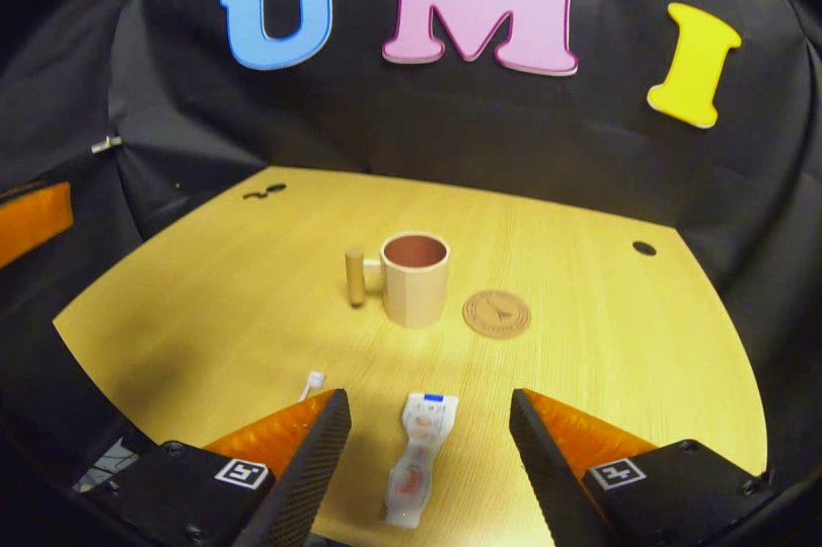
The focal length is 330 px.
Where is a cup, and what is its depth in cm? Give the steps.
Pixel: (416, 302)
Edges: (348, 280), (446, 280)
Apparent span = 446 - 348 = 98 px
Actual span ≈ 11.7 cm
Depth = focal length × actual span / apparent span = 330 × 11.7 / 98 = 39.4 cm
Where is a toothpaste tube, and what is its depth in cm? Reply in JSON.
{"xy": [430, 408], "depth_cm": 27.7}
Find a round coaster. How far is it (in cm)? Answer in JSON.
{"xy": [497, 312], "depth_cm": 41.2}
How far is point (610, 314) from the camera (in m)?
0.409
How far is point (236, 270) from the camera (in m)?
0.467
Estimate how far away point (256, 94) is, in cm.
61.4
